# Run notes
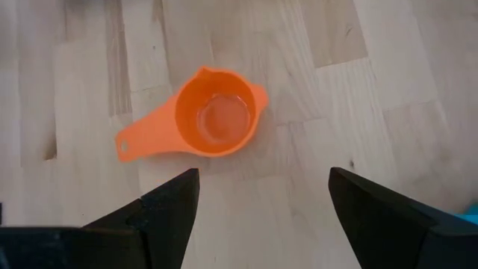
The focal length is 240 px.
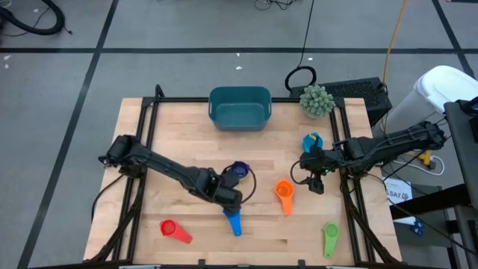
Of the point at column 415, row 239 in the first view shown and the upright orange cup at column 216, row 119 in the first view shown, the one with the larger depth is the upright orange cup at column 216, row 119 in the first view shown.
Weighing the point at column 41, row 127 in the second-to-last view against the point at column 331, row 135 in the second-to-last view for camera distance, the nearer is the point at column 331, row 135 in the second-to-last view.
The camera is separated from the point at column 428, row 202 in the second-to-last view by 19.5 centimetres.
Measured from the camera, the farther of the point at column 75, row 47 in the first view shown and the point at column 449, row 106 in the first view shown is the point at column 75, row 47 in the first view shown.
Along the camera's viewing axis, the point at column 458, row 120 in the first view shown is 19.8 centimetres out.
